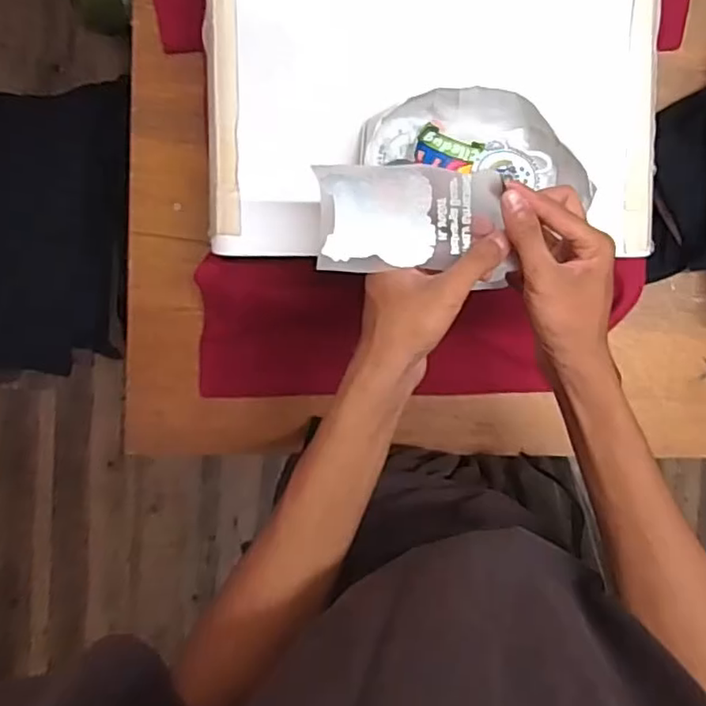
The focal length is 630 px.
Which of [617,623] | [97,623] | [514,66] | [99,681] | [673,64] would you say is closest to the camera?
[99,681]

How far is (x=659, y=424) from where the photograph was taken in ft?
2.46

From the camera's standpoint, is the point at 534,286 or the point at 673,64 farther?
the point at 673,64

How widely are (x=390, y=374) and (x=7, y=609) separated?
1560 mm

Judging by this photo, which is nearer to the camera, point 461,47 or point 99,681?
point 99,681

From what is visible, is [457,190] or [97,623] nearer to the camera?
[457,190]

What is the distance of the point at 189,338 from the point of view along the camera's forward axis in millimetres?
744

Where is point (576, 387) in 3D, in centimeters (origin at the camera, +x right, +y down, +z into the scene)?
(15.2, 2.2, 41.1)

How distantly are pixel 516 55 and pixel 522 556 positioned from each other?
1.408 ft

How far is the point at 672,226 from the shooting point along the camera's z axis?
2.204 ft

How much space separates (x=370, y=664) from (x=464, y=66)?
19.17 inches

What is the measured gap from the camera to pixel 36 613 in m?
1.65

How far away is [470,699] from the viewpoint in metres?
0.30

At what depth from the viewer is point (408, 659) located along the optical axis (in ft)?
1.01

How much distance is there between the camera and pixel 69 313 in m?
1.20

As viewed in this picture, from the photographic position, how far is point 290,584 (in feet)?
1.38

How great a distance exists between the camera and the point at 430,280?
1.379ft

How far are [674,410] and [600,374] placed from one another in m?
0.42

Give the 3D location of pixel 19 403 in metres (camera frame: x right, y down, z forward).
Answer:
(-0.737, 0.098, 1.591)

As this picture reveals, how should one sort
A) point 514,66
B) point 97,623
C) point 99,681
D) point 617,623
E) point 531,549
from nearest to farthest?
point 99,681
point 617,623
point 531,549
point 514,66
point 97,623

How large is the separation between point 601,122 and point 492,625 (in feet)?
1.41

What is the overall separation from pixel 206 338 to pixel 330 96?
30.2 centimetres

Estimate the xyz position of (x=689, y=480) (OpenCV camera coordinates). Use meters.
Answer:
(0.857, 0.316, 1.527)
